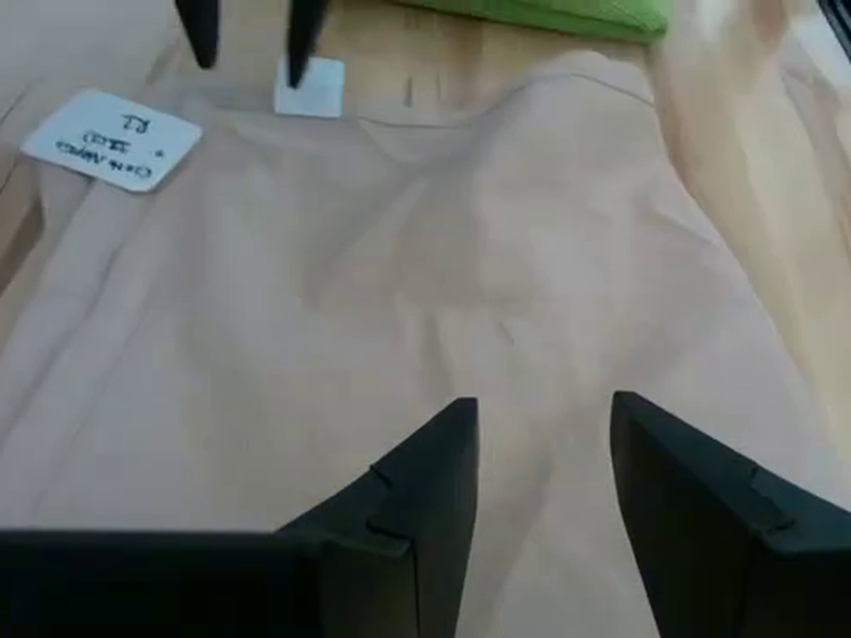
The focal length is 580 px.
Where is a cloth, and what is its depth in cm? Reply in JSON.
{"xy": [383, 263], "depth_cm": 20.3}
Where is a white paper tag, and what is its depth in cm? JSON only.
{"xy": [109, 139], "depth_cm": 21.0}
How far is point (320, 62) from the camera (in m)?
0.258
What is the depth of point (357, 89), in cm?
25.4
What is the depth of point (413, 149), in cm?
23.9
